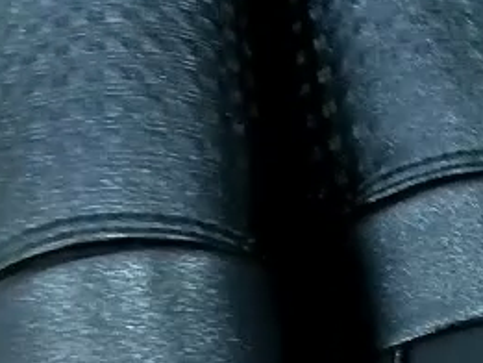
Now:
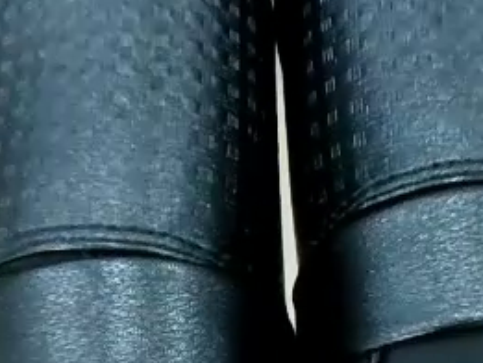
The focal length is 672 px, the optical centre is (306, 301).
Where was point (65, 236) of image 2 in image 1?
moved
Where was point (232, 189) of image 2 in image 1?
moved
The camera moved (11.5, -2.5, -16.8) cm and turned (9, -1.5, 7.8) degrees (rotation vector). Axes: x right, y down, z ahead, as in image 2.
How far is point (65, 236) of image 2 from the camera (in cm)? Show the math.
Same point in image 1: it moved, so can't triangulate
Estimated depth ≈ 10.0 cm
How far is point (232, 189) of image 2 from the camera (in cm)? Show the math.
Same point in image 1: it moved, so can't triangulate
Estimated depth ≈ 11.2 cm
